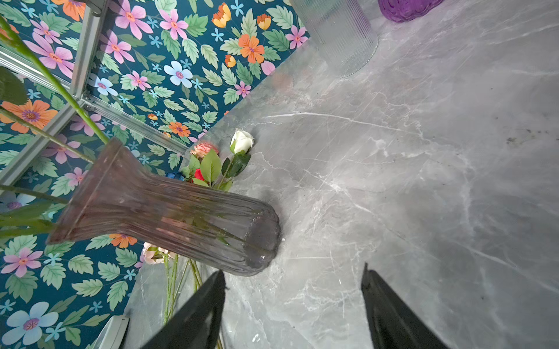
<question>If the gripper must move away from the white rosebud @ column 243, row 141, should it shift left or right in this view?</question>
<answer>right</answer>
<question>From the camera's view, which way, right or left, would the gripper need to slide to meet the white rosebud?</question>
<answer>left</answer>
<question>Does `assert z(the vase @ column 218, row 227) <= z(the white rosebud)` pass, with z the distance along the camera's optical axis?</question>
<answer>yes</answer>
<question>If the white rosebud and the vase swapped places, would the white rosebud look smaller to the camera afterward?</question>
<answer>no</answer>
